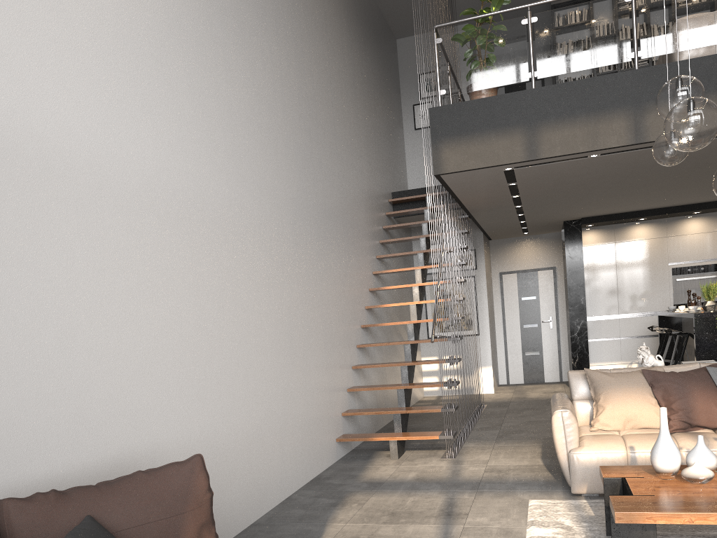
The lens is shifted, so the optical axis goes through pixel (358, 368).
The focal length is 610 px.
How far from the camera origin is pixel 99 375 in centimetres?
298

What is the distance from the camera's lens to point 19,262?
2.57 meters

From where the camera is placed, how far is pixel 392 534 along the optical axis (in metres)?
3.91

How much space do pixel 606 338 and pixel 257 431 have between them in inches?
278

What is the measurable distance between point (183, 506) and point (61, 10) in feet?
7.86

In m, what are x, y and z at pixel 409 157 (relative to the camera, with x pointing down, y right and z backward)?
(-3.53, 0.86, -10.24)

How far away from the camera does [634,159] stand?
18.7 ft

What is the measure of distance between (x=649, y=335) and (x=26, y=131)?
360 inches

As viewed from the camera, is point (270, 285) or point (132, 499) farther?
point (270, 285)

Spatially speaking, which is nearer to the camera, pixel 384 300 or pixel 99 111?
pixel 99 111

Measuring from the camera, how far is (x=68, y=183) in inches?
113

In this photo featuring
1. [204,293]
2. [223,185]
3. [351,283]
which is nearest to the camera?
[204,293]

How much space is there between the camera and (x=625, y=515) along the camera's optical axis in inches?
115

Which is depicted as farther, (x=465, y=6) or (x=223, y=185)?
(x=465, y=6)

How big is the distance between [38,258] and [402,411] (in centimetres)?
406

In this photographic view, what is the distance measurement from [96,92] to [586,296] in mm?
8318

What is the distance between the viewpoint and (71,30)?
116 inches

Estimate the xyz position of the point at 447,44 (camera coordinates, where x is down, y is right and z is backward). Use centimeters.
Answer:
(-294, 80, -556)

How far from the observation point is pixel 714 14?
4.94 m

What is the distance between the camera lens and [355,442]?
6753mm

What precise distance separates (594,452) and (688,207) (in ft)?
20.6

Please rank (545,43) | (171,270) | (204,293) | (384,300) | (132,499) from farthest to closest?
(384,300), (545,43), (204,293), (171,270), (132,499)

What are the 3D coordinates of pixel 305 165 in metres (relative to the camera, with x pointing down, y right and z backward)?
(-1.92, -0.50, -5.81)
